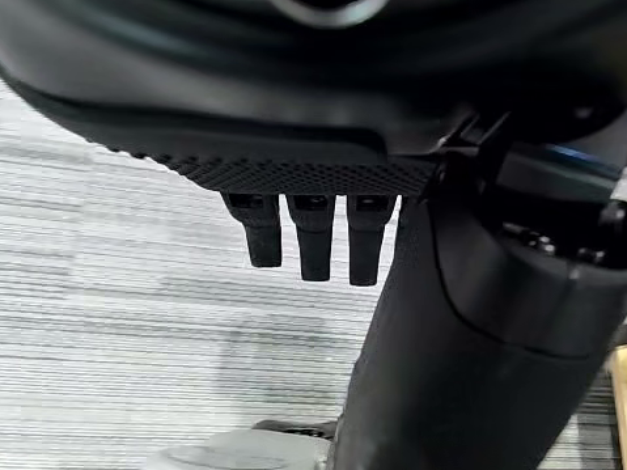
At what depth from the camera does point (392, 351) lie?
2.71 inches

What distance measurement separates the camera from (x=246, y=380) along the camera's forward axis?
0.504m

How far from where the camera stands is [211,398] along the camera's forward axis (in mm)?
498

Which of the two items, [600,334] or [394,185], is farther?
[394,185]

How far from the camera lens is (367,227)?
0.400 feet

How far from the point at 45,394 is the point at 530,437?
58.5cm

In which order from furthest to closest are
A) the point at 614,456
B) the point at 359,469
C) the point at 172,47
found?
the point at 614,456, the point at 359,469, the point at 172,47

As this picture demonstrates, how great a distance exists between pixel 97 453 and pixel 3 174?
37.4 centimetres

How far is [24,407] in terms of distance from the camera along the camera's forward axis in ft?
1.622

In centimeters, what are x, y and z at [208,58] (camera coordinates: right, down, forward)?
(-1.2, -2.1, 5.1)

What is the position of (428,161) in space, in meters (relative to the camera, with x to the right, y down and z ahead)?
(0.019, -0.012, 0.066)

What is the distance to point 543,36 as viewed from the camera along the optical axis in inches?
1.73

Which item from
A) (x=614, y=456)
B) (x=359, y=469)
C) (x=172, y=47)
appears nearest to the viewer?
(x=172, y=47)

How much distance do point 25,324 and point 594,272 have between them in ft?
2.022

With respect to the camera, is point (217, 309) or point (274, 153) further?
point (217, 309)

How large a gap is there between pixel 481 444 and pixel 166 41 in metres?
0.074

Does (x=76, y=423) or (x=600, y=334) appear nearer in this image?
(x=600, y=334)

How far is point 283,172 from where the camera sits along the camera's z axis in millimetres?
80

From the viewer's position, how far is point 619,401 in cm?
44.2

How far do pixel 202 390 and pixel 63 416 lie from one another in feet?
0.524

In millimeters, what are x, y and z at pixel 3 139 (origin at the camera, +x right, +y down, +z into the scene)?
(-404, -123, 576)

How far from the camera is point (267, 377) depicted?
506 mm

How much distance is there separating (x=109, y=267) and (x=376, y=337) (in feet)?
1.761
